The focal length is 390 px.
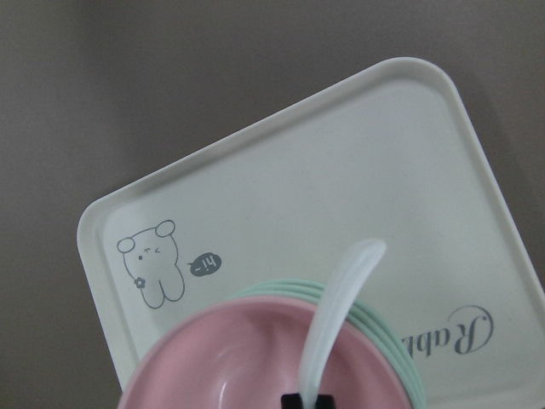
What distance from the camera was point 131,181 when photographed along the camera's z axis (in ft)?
1.069

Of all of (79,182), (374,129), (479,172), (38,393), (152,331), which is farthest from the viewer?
(38,393)

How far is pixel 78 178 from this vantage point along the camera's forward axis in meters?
0.346

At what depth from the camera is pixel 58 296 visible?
35.7 cm

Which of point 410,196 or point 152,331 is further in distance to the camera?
point 152,331

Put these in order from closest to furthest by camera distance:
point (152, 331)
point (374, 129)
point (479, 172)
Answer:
point (479, 172), point (374, 129), point (152, 331)

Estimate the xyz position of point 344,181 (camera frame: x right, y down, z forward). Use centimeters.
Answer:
(4.8, -1.5, 26.4)

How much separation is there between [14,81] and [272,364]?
353 mm

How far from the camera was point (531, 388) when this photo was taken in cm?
22.9

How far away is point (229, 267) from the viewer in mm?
296

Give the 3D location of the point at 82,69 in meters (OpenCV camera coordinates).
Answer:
(-0.166, -0.116, 0.341)

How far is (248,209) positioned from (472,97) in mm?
163

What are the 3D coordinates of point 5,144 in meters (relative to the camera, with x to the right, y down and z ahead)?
(-0.257, -0.056, 0.376)

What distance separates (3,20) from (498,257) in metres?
0.464

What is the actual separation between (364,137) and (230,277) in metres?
0.141

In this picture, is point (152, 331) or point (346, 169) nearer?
point (346, 169)

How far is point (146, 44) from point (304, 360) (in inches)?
10.60

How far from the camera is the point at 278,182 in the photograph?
11.05 inches

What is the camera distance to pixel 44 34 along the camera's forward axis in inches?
13.98

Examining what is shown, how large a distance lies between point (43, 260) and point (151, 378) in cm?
23.0

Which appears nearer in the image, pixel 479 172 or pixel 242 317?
pixel 242 317

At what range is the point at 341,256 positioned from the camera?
0.266 m

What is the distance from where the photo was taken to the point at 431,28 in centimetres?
24.4
